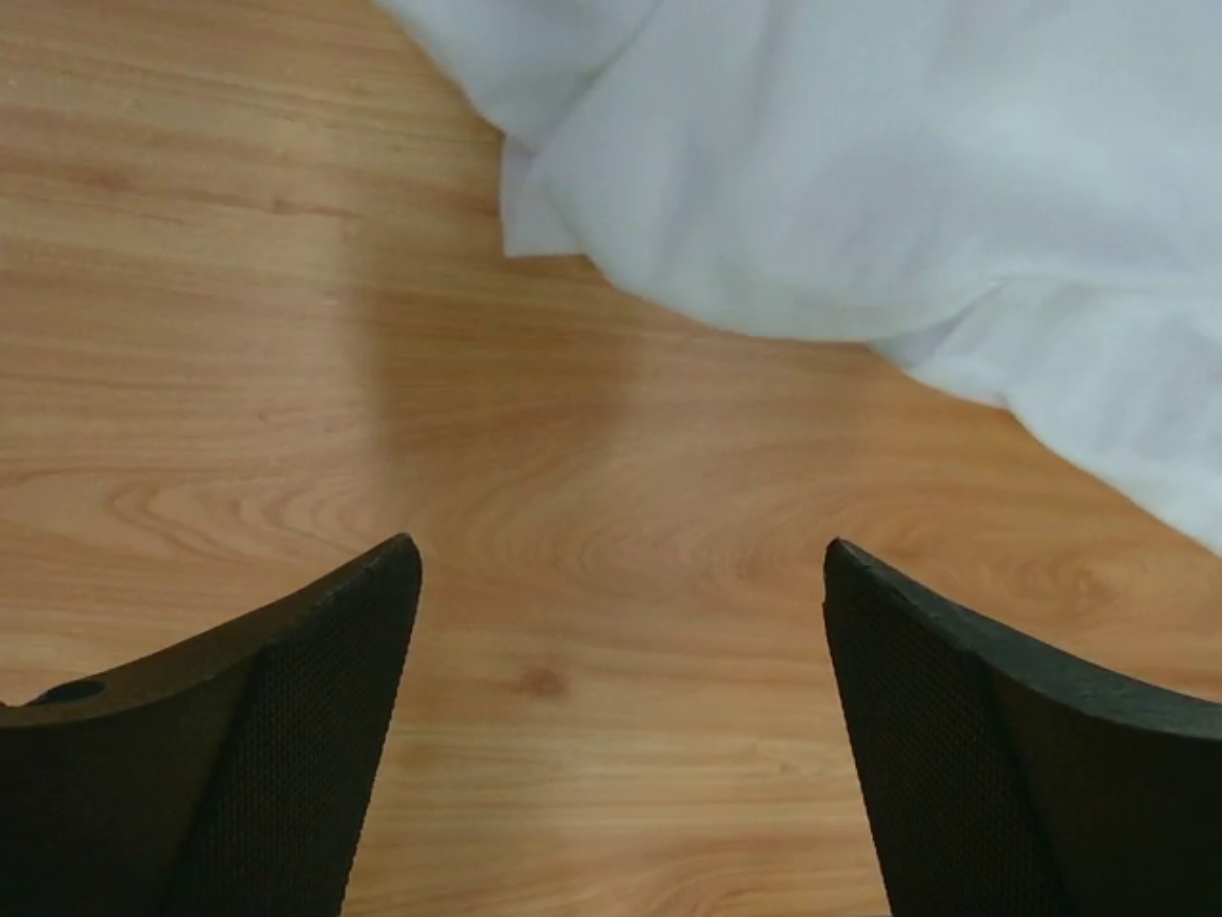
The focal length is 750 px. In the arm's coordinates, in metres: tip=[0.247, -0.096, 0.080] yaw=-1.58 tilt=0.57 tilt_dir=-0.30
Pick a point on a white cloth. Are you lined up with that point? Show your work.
White cloth: pixel (974, 186)
Where the gripper would land: (574, 458)
Offset right in the picture ≈ 0.097 m
Offset up in the picture ≈ 0.075 m
Picture right, in the arm's axes = (cos(yaw), sin(yaw)) = (cos(-1.58), sin(-1.58)) = (-0.009, -1.000)
Picture up, in the arm's axes = (-sin(yaw), cos(yaw)) = (1.000, -0.009)
Move = offset right × picture right + offset up × picture up = 0.097 × (-0.009, -1.000) + 0.075 × (1.000, -0.009) = (0.074, -0.098) m
New position = tip + move = (0.247, -0.096) + (0.074, -0.098) = (0.321, -0.194) m
Distance to move = √(0.074² + (-0.098)²) = 0.123 m
Lined up (within 0.02 m)? 0.123 ≥ 0.02, so no
